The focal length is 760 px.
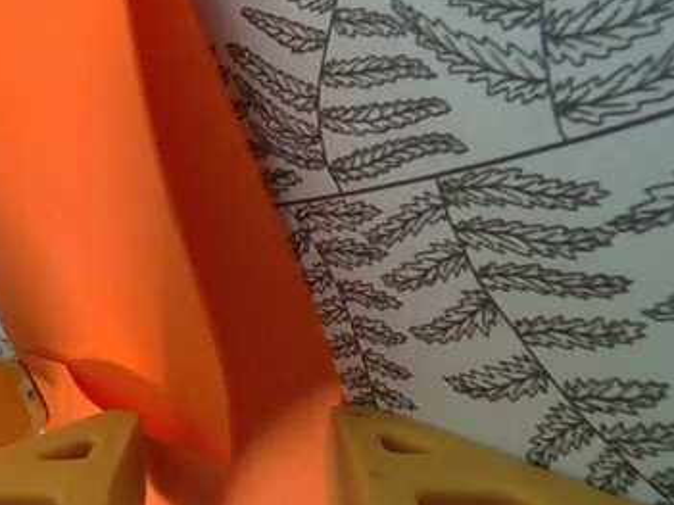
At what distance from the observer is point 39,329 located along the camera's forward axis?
13.7 centimetres

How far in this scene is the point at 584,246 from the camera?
0.07 metres

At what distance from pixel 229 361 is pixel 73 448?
0.02 metres

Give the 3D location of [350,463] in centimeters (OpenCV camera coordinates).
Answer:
(0.1, 2.2, 8.3)

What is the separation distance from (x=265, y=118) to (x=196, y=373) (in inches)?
1.50

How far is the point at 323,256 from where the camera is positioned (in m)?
0.09

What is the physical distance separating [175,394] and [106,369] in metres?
0.02

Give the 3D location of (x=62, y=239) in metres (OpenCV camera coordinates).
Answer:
(-0.043, -0.002, 0.115)

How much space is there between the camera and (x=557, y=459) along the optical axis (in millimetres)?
78

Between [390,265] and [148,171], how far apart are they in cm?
3.4

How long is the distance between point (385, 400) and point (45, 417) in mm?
82

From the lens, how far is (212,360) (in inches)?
3.89

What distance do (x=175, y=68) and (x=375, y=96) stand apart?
26 millimetres

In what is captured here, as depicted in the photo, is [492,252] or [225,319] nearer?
[492,252]

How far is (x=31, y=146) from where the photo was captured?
11.0 centimetres

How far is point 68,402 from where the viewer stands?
13.7 cm

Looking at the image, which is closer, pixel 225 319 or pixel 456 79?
pixel 456 79

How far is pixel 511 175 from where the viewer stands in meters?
0.07

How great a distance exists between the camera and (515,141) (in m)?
0.07

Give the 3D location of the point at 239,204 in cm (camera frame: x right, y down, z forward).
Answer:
(-1.2, -0.6, 8.9)

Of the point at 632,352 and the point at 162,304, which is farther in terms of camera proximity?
the point at 162,304
